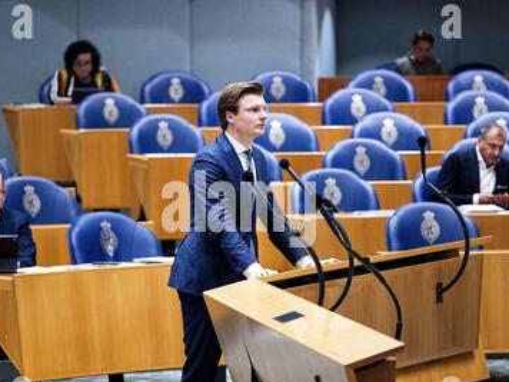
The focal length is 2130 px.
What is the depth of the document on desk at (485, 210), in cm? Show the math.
Endpoints: (459, 209), (502, 208)
Real size ~ 23.1 cm
Size in pixels = sqrt((502 - 459)**2 + (209 - 208)**2) = 43 px
Depth = focal length * real size / size in pixels = 2130 * 23.1 / 43 = 1144.3 cm
